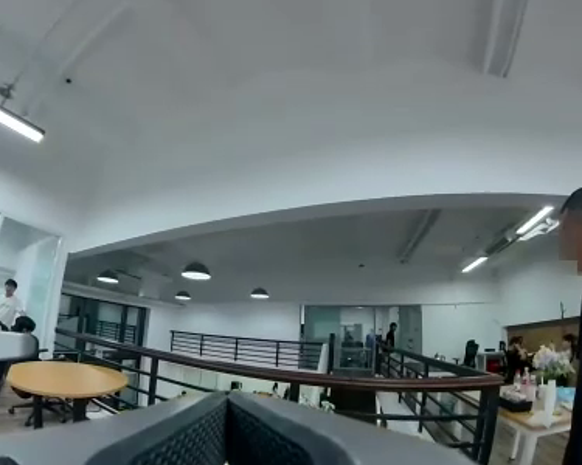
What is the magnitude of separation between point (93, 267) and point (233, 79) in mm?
6003

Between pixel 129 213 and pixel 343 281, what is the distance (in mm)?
5916

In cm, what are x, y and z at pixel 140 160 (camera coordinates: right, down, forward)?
(-195.9, -107.0, 277.6)

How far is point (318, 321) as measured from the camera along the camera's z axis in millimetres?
7014

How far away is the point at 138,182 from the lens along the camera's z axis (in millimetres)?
2603

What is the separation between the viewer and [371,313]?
6.774 metres

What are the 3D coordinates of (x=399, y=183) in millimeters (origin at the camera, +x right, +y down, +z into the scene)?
(768, -355, 1696)

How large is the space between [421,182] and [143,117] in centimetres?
321.0

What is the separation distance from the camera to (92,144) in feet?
9.161

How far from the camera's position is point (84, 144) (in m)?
2.740

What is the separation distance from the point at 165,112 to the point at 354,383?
350.5 centimetres

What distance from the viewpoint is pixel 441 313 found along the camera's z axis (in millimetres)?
6016

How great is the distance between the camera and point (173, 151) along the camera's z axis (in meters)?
2.597

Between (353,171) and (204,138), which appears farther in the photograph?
(204,138)

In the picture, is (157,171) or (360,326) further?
(360,326)

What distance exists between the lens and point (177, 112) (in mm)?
2747

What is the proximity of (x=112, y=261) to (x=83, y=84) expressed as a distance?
5202 mm

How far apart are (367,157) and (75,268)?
274.36 inches

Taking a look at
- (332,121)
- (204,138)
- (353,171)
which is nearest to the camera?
(353,171)

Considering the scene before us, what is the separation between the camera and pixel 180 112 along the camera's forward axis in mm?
2753

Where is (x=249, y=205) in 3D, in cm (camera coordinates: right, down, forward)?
(-33.7, -22.9, 193.9)

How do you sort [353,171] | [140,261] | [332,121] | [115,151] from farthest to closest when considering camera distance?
[140,261] → [115,151] → [332,121] → [353,171]

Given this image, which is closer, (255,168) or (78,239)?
(255,168)
